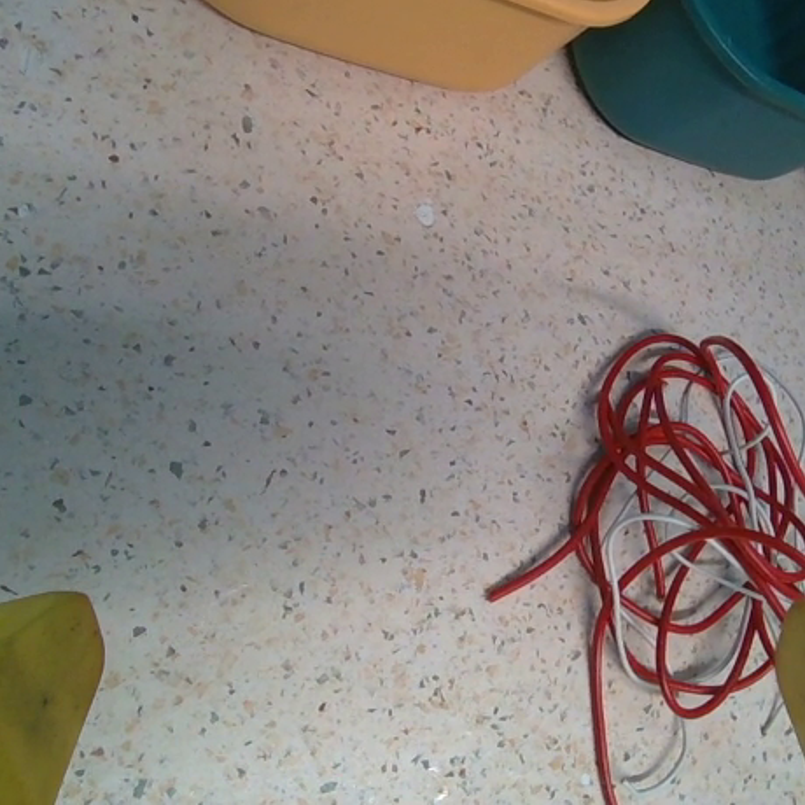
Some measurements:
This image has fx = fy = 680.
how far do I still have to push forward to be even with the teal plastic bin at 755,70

190 mm

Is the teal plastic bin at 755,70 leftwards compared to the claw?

no

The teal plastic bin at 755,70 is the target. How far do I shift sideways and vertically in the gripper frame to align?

108 mm to the right; 63 mm up

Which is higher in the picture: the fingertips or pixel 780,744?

the fingertips

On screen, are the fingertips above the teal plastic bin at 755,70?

no

